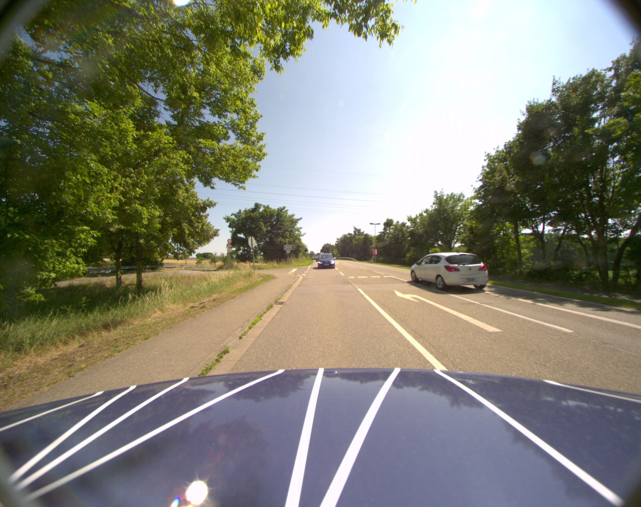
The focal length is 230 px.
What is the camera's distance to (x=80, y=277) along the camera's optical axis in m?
3.94

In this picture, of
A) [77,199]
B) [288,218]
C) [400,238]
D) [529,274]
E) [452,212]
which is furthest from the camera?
[400,238]

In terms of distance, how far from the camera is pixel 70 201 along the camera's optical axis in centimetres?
320

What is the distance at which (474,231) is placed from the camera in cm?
1986

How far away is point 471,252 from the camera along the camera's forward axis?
2073 cm

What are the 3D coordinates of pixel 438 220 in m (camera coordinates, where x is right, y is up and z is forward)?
(13.97, 4.29, 27.01)

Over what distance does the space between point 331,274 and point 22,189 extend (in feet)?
51.2

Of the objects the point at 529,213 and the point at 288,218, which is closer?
the point at 529,213

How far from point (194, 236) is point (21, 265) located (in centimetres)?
951

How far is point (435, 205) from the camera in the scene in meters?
27.9

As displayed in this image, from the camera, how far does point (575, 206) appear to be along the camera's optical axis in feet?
35.9

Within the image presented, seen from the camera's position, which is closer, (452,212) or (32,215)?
(32,215)

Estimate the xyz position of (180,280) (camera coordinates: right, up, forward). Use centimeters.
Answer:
(-1204, -209, 1918)

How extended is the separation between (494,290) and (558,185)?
25.9ft

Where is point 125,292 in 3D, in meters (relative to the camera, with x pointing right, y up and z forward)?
(-11.19, -2.06, 12.86)

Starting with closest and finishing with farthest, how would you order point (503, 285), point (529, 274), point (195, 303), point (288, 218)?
point (503, 285) < point (195, 303) < point (529, 274) < point (288, 218)

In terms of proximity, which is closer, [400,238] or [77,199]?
[77,199]

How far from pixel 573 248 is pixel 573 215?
1.95 metres

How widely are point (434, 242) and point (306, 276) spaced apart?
22792mm

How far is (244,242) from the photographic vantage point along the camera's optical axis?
106ft

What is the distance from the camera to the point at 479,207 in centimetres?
1682

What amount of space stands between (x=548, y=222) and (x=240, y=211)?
3370 centimetres

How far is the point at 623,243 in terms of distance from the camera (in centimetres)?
1089
